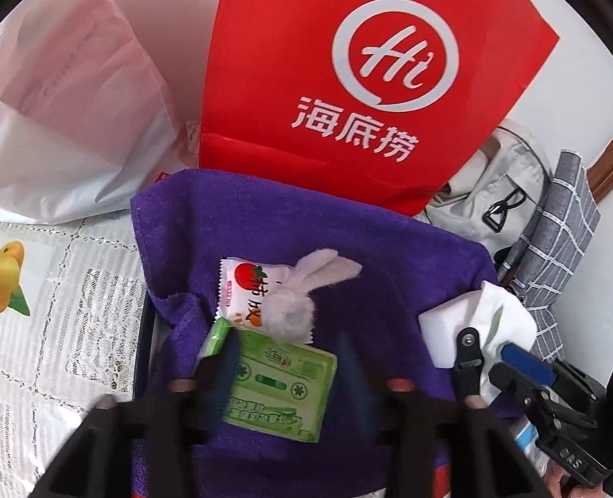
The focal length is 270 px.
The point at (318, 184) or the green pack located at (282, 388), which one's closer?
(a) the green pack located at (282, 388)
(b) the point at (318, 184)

a

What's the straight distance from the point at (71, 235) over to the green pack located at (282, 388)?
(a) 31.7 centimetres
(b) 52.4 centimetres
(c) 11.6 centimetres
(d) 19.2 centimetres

d

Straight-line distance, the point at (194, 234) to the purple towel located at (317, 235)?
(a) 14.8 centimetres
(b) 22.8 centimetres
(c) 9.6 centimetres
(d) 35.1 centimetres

c

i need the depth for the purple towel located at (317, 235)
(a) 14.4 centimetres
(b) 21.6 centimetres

b

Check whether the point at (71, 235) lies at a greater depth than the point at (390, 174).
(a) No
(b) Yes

a

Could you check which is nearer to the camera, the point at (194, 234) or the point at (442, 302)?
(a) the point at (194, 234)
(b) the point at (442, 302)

a

